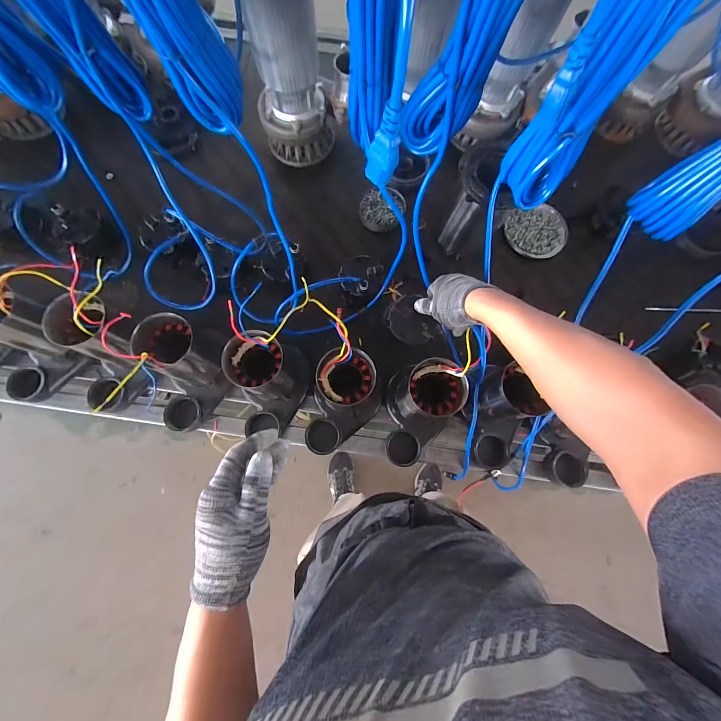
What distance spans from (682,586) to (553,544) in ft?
4.322

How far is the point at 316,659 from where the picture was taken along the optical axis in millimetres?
240

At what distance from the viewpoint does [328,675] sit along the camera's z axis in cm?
22.2

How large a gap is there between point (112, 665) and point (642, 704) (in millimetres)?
1958

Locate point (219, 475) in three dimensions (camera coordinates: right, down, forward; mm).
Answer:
(-140, 114, 319)

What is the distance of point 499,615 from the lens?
22.8cm

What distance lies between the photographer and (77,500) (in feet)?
4.564

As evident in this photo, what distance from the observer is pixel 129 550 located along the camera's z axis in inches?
54.16

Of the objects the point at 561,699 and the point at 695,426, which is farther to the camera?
the point at 695,426

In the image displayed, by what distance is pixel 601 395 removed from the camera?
297 millimetres

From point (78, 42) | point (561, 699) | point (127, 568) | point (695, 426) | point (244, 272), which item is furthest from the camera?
point (127, 568)

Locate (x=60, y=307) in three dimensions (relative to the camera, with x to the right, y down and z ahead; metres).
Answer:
(-0.472, -0.084, 0.506)

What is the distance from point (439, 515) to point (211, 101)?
0.600 m

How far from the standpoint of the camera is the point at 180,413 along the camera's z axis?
610 mm

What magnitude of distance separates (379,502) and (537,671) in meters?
0.370

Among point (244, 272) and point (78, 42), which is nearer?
point (78, 42)

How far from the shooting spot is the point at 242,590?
11.60 inches

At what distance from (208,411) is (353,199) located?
568mm

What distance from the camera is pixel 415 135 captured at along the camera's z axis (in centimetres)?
39.7

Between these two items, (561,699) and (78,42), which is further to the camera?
(78,42)

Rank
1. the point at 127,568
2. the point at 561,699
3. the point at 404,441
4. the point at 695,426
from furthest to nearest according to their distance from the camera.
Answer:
the point at 127,568 → the point at 404,441 → the point at 695,426 → the point at 561,699

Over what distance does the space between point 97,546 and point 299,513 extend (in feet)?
2.858

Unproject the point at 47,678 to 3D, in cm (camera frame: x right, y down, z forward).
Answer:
(-123.1, 125.0, 126.3)
